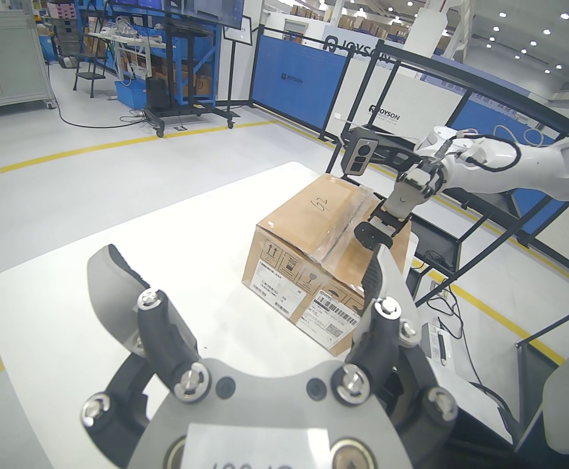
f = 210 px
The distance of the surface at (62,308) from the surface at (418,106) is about 11.2 feet.
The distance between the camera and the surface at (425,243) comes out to 3.7 feet.
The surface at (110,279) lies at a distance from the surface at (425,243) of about 4.5 feet.
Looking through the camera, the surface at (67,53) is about 10.7 feet away.
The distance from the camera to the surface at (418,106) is 7.9 feet.
